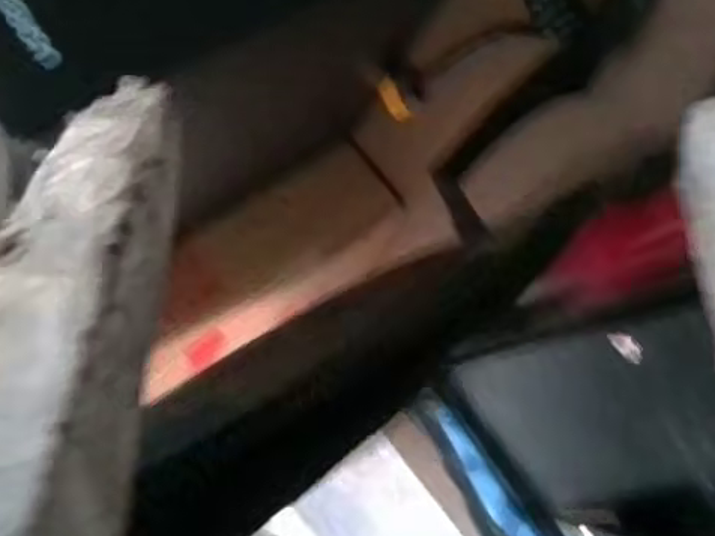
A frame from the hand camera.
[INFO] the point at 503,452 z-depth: 40.4 centimeters
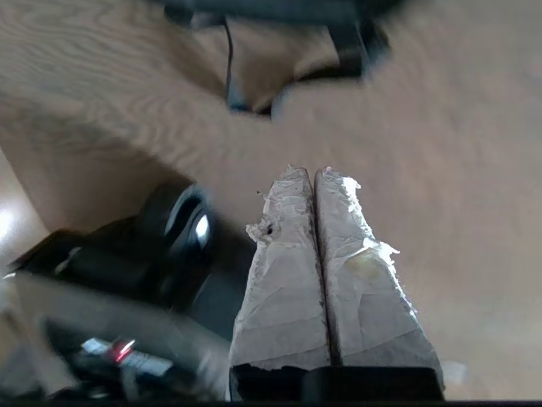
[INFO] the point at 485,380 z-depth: 69.5 centimeters
